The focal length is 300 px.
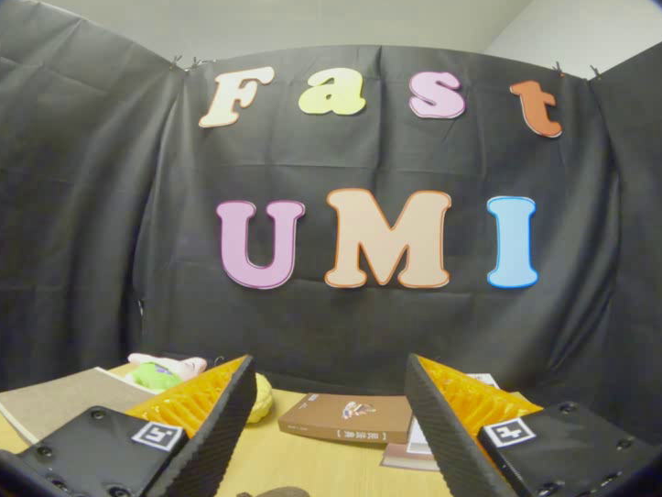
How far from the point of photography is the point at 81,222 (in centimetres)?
76.4

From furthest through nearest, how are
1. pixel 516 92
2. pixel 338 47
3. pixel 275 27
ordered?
pixel 275 27
pixel 338 47
pixel 516 92

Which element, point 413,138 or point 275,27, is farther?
point 275,27

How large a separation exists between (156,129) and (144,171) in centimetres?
22.7

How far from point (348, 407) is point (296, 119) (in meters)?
1.008

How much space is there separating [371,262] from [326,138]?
1.594 feet

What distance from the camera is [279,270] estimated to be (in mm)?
912

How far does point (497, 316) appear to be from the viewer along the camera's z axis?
74.8 cm

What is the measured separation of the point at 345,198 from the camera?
2.898 feet

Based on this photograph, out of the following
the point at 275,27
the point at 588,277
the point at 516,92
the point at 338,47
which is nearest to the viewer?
the point at 588,277

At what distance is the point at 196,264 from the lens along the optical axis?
98.1 cm

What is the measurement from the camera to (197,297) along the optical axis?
3.177 feet

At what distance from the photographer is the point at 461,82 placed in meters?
0.846

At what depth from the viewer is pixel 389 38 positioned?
1.163 metres

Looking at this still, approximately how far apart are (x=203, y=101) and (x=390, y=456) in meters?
1.503

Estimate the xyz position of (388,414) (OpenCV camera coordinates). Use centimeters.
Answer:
(11.5, 38.7, 51.9)

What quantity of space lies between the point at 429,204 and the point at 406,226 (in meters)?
0.103

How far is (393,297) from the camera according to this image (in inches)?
32.57

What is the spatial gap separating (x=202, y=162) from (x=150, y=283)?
0.556 meters

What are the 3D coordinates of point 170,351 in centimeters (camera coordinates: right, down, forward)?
(-60.3, 44.4, 95.5)

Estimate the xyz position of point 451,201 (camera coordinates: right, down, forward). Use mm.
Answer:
(353, -158, 820)

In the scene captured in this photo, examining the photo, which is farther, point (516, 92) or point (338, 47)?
point (338, 47)

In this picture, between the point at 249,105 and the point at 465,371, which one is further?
the point at 249,105
